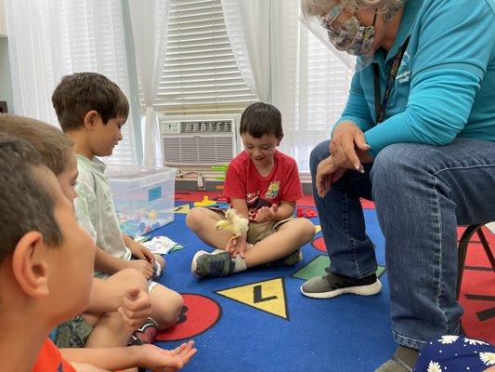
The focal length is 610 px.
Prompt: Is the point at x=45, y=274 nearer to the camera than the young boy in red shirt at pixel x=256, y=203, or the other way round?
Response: The point at x=45, y=274 is nearer.

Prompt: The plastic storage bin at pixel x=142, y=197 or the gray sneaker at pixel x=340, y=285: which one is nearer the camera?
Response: The gray sneaker is the nearer one.

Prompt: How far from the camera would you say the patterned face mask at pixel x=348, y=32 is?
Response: Approximately 1.63 m.

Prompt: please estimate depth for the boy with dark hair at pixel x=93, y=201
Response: 1.61 m.

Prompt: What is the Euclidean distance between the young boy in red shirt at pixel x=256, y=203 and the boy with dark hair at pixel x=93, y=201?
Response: I'd say 0.84 m.

